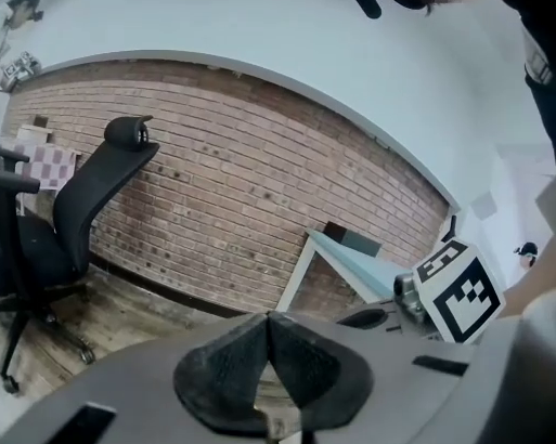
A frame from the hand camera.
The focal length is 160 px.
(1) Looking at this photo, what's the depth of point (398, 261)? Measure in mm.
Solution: around 1113 millimetres
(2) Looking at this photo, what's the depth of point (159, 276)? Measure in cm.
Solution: around 85.9 centimetres
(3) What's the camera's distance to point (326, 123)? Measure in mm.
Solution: around 863 millimetres
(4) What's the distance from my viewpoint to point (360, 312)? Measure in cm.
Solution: around 18.0 centimetres
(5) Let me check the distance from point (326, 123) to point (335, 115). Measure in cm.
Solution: around 8.5 centimetres
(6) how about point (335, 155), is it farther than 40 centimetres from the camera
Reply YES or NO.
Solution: YES
